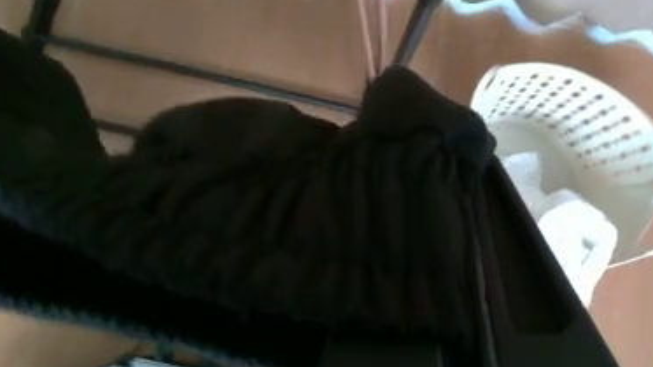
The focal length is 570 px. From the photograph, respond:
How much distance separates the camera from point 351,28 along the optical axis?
1387 mm

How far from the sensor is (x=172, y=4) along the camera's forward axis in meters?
1.38

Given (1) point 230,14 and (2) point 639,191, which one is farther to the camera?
(1) point 230,14

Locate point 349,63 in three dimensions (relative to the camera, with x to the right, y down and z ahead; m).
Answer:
(0.059, -0.289, 1.377)

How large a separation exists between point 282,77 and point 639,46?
0.94 meters

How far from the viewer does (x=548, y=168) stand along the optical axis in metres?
1.32

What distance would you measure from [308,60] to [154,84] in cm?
35.4

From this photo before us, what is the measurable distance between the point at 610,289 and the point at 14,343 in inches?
52.59

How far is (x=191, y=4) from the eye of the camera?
1381mm

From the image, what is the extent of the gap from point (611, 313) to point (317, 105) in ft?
2.84

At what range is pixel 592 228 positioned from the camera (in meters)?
0.98

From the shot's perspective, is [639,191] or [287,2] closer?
[639,191]

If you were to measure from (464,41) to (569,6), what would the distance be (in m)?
0.27

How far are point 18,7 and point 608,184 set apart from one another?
54.17 inches

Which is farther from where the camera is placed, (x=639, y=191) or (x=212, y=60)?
(x=212, y=60)

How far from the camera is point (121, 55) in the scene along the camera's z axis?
4.375 feet

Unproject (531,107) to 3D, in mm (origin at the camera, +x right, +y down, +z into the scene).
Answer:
(463, -171, 1239)

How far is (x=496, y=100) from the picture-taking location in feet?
3.82

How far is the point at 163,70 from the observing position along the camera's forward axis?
53.15 inches

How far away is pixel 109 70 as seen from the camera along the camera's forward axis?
1.34 meters

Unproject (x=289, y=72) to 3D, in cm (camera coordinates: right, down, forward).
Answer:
(-8.2, -26.2, 136.6)
